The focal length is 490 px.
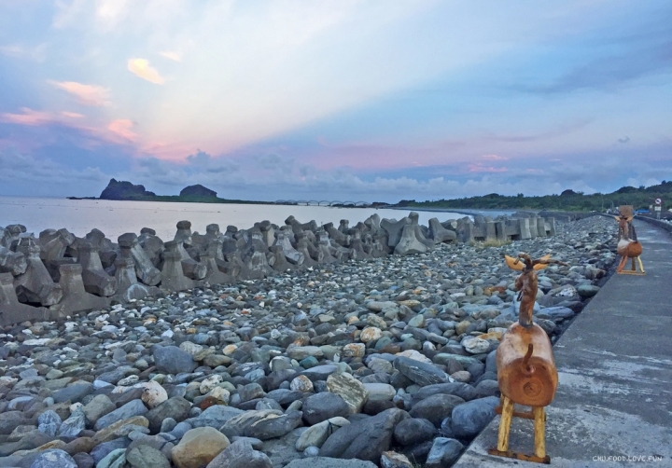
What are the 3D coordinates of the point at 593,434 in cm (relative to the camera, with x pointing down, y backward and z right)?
(83, -200, 106)

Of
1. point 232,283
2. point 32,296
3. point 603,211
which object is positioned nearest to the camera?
point 32,296

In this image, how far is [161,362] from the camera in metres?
4.09

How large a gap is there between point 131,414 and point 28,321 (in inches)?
179

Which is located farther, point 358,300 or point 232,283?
point 232,283

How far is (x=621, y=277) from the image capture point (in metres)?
5.69

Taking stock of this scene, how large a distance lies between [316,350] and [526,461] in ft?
8.13

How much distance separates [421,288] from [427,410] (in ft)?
15.2

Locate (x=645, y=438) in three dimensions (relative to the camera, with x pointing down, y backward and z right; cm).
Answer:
(83, -198, 126)

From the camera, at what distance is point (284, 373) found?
3.50 meters

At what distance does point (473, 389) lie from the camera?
2.75m

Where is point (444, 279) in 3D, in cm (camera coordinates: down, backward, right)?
(79, -853, 190)

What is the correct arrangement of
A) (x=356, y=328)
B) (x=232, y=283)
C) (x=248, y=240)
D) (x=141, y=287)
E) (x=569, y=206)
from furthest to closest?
1. (x=569, y=206)
2. (x=248, y=240)
3. (x=232, y=283)
4. (x=141, y=287)
5. (x=356, y=328)

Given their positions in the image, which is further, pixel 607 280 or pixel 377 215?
pixel 377 215

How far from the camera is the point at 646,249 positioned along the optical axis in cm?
902

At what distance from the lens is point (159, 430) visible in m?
2.84

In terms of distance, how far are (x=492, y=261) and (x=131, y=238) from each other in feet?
25.3

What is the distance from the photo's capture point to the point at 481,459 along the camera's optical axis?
187cm

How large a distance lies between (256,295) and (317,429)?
595cm

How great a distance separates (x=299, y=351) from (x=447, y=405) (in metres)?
1.81

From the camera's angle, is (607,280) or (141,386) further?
(607,280)

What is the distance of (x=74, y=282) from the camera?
7.30 meters

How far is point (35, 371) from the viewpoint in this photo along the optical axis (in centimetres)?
445
